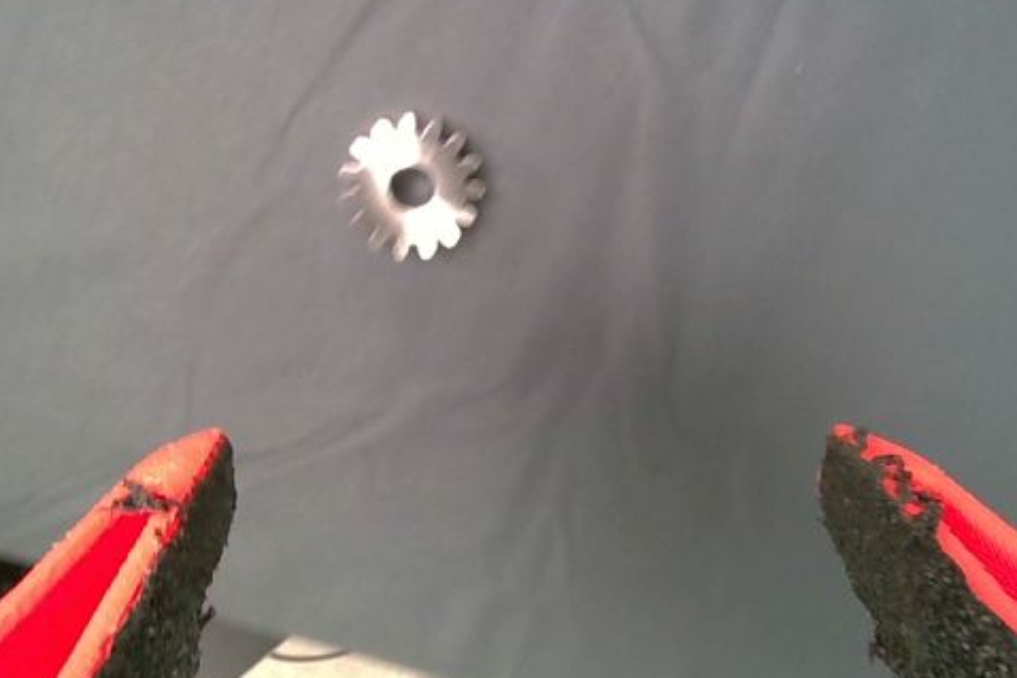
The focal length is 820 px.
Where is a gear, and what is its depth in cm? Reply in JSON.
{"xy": [415, 188], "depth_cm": 29.7}
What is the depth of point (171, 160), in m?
0.312
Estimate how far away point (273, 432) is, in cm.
33.4
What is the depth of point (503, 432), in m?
0.338
